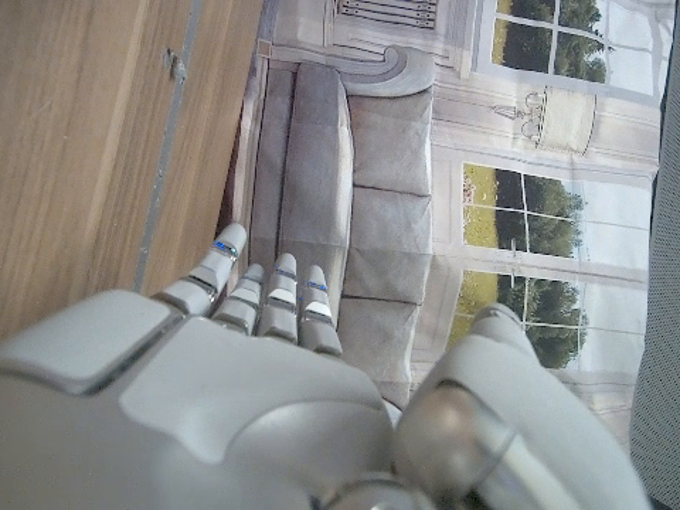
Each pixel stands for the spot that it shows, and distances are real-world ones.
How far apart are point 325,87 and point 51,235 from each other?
497 millimetres

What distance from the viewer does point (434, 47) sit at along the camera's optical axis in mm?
596

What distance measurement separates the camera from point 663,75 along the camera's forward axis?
26.08 inches

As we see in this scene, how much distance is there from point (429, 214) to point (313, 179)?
0.210 meters

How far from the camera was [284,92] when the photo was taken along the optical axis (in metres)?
0.556

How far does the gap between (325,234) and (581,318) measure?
0.503 metres

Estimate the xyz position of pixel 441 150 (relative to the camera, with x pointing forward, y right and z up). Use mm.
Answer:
(590, 186, 177)

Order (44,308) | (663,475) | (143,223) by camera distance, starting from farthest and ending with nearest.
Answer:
(663,475)
(143,223)
(44,308)

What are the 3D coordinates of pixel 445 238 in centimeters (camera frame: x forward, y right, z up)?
(55.4, 18.4, 2.6)

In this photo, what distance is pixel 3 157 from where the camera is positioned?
0.126 meters

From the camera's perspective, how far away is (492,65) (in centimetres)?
61.2

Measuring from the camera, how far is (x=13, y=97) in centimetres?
12.6

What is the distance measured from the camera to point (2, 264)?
13.3 centimetres

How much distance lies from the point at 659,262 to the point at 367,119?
1.360m

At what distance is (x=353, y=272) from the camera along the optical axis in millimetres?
545

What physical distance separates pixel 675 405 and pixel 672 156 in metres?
0.863

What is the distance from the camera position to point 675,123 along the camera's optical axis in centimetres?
126.9

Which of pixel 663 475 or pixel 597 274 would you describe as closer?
pixel 597 274

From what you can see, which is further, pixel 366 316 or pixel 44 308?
pixel 366 316

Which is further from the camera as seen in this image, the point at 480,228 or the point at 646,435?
the point at 646,435

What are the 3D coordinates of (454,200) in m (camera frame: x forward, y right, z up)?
(0.573, 0.205, 0.090)

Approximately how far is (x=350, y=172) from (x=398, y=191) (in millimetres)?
90

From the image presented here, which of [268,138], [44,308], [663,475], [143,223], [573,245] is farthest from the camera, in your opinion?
[663,475]
